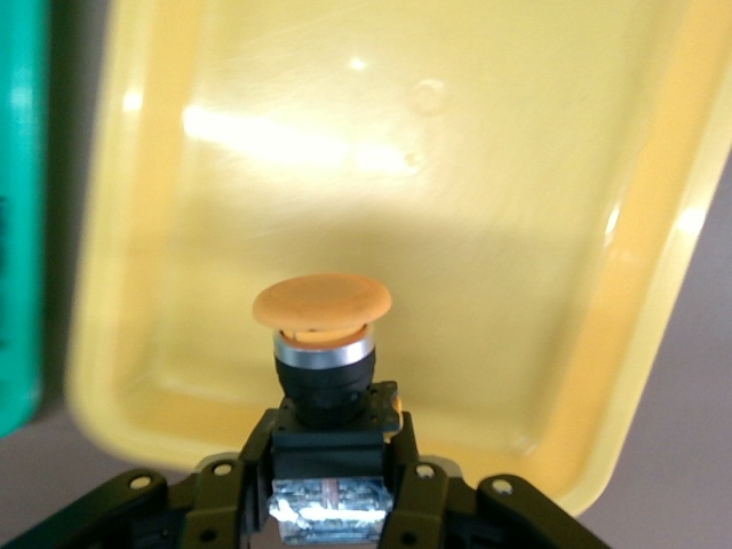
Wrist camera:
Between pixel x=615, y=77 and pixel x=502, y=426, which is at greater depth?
pixel x=502, y=426
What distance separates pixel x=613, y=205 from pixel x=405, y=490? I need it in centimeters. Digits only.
18.3
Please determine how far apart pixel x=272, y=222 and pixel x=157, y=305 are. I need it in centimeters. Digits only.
7.1
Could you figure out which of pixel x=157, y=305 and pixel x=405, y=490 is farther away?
pixel x=157, y=305
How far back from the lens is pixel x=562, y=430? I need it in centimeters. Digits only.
23.4
